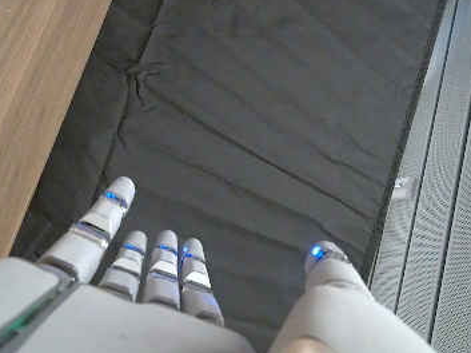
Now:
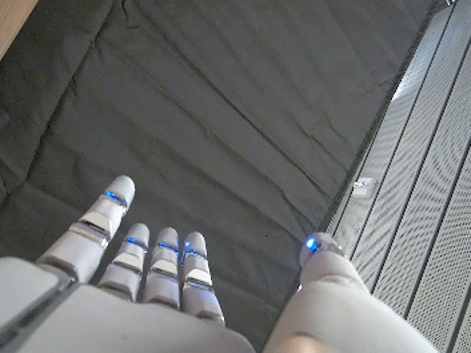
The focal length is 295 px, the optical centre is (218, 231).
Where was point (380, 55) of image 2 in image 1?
[396, 63]
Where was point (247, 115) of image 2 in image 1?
[271, 159]
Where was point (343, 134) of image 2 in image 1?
[373, 151]
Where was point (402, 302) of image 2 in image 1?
out of view
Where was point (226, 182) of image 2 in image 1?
[261, 230]
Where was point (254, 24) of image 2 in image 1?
[262, 72]
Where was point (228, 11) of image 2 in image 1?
[235, 68]
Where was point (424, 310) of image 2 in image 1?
out of view
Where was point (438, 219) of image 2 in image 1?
out of view
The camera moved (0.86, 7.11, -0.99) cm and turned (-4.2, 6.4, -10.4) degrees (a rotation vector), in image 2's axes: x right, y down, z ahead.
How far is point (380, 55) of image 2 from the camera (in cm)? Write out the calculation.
In image 1: (396, 63)
Lens distortion: small, but non-square pixels can throw off triangulation
Estimated depth ≈ 93.6 cm
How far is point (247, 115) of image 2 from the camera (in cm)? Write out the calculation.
In image 1: (271, 159)
Lens distortion: small, but non-square pixels can throw off triangulation
Estimated depth ≈ 76.6 cm
